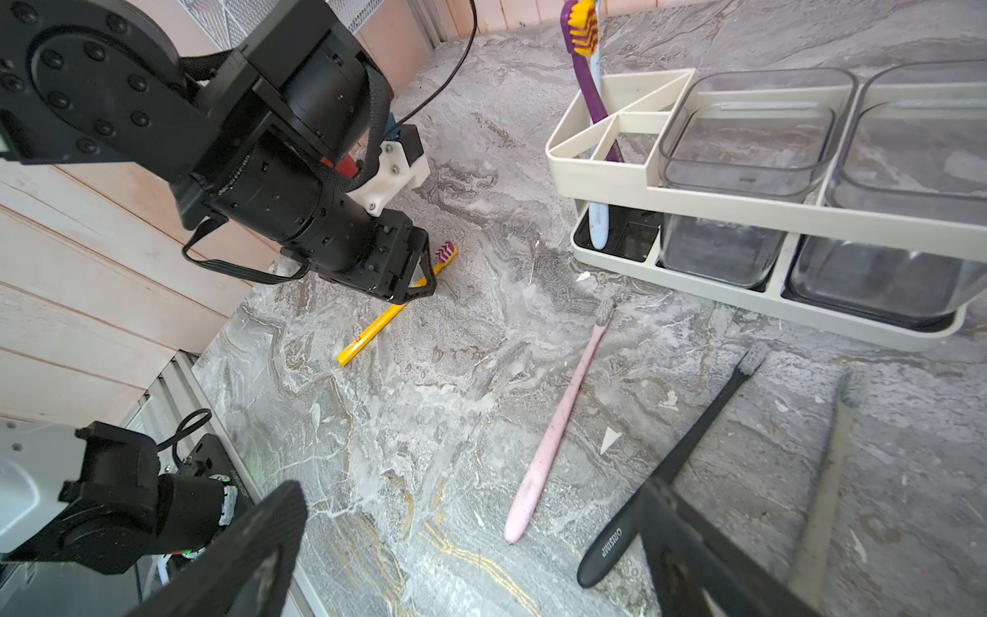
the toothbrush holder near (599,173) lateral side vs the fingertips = right
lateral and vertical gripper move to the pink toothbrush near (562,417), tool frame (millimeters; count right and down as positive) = [66, 103]
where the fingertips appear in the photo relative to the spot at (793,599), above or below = above
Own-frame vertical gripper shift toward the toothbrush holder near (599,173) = up
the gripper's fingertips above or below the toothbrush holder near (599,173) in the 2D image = below
